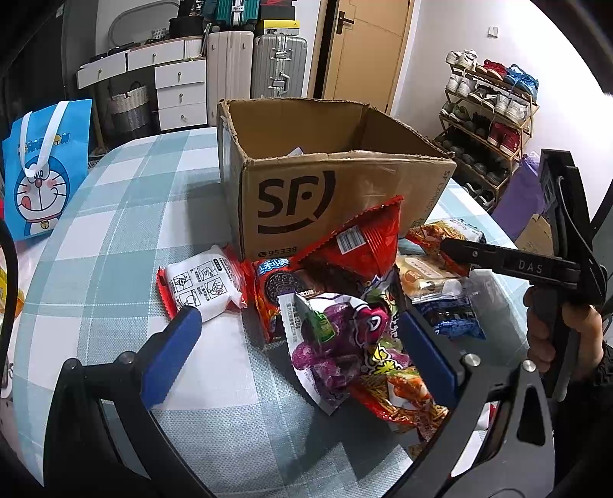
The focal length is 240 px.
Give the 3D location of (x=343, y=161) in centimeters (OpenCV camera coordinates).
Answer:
(3.8, -7.0, 19.5)

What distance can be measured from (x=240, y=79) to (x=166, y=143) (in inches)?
69.65

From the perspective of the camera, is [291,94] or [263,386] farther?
[291,94]

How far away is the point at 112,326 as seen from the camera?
0.19 meters

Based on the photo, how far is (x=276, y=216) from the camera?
0.22 metres

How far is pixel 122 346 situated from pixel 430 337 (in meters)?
0.27

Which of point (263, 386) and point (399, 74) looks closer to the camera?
point (263, 386)

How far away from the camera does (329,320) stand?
0.564 ft

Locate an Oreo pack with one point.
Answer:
(276, 291)

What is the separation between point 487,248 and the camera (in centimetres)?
20.1

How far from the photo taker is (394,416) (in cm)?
12.6

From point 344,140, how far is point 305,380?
1.250 feet

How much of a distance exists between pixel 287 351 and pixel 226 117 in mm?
258

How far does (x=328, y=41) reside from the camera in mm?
2049

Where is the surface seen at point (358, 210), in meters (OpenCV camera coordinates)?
(0.062, -0.034, 0.246)

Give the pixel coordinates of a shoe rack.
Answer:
[490,115]

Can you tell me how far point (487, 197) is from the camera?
5.296 feet

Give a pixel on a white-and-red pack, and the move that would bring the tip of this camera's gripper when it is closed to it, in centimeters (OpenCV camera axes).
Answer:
[203,284], offset (-9.3, 0.6, 8.4)

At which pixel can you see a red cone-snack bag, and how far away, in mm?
(363, 245), 203 mm

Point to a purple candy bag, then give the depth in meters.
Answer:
(329, 345), 0.185 meters

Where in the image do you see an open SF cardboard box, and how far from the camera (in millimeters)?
[344,199], 230 millimeters

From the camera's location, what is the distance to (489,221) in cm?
43.4

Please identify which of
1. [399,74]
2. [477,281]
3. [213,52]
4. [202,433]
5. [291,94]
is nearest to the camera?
[202,433]
